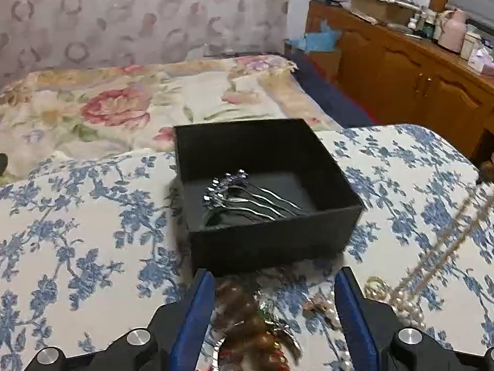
Carrying the black box at (281,155) to the floral cover at (99,113) means a horizontal move to the left in the frame.
Along the image's vertical axis, the blue floral cloth at (70,256) is displaced from the black box at (281,155) in this direction: down.
the location of the wooden sideboard at (381,59) relative to the blue floral cloth at (70,256), in camera left/right, up/down, forward/back: 74.5cm right, 79.9cm up and 135.6cm forward
Pushing the wooden sideboard at (381,59) to the floral cover at (99,113) moves it, in depth from the camera, closer
